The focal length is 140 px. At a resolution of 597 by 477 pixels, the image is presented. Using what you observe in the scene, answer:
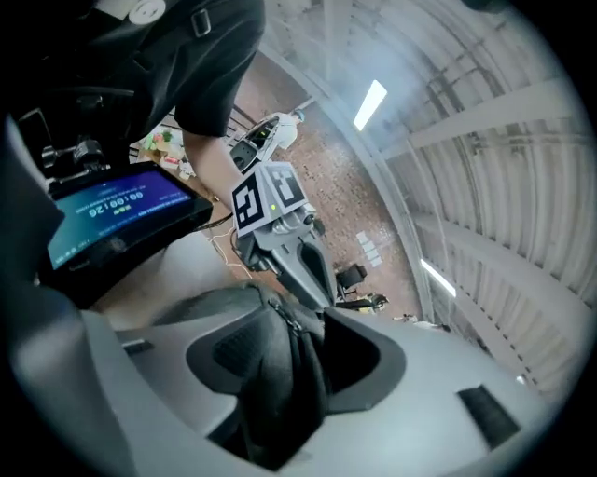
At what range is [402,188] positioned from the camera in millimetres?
2780

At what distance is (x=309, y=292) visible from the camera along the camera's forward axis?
0.559 feet

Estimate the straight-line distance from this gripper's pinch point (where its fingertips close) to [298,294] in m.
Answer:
0.071

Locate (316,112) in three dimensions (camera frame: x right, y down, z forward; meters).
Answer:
(0.461, -2.865, 2.592)

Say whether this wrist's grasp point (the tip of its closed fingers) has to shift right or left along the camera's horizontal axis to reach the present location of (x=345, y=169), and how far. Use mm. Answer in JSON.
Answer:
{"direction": "right", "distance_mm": 1136}

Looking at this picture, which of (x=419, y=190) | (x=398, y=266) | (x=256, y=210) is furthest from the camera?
(x=398, y=266)

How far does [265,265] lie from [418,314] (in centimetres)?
657.1

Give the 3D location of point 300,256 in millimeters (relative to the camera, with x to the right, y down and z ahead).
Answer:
(6, 27, 193)

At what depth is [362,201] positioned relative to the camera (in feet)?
10.369

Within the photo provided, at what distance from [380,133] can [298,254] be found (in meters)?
3.445

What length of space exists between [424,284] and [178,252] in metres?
5.368

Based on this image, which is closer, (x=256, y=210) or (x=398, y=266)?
(x=256, y=210)

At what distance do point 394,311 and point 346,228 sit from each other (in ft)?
11.791

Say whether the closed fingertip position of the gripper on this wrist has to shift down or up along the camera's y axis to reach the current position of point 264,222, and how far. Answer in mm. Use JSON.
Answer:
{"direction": "up", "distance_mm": 69}

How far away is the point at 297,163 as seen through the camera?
3083 millimetres

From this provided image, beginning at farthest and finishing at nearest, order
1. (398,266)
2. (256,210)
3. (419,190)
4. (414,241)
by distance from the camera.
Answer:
1. (398,266)
2. (414,241)
3. (419,190)
4. (256,210)

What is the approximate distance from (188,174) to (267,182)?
2.092 metres

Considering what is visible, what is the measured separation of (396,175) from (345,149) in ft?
4.416

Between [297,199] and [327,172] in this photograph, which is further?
[327,172]

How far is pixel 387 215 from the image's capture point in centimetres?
314.1

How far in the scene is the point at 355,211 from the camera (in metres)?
3.258

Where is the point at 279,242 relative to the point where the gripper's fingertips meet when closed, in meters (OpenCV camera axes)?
(-0.015, -0.046, 0.073)

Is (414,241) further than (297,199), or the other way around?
(414,241)

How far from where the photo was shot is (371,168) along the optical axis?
9.241 feet

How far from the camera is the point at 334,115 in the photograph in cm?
253.0

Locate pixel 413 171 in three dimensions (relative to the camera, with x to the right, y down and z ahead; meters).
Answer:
(2.237, -1.252, 2.099)

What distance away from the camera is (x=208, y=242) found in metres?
0.550
